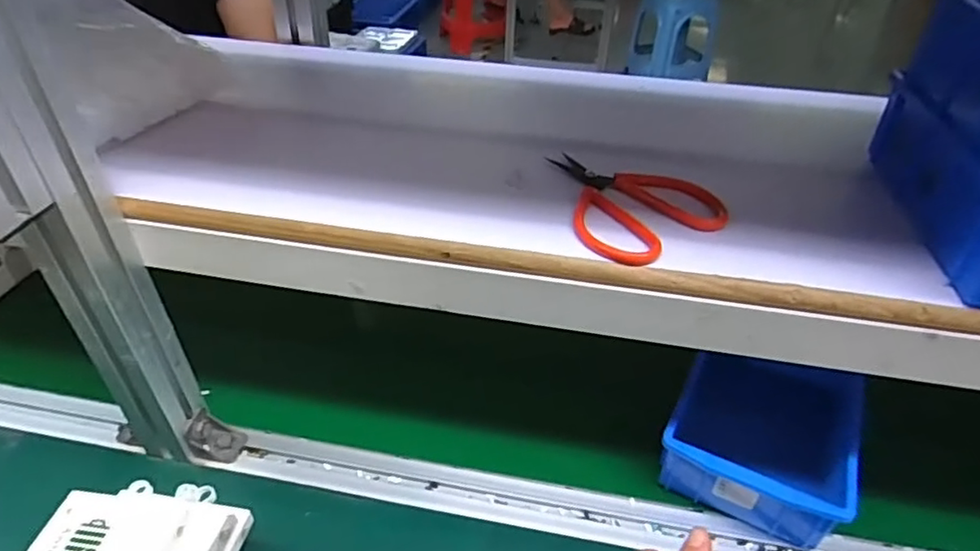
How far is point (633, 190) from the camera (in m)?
0.404
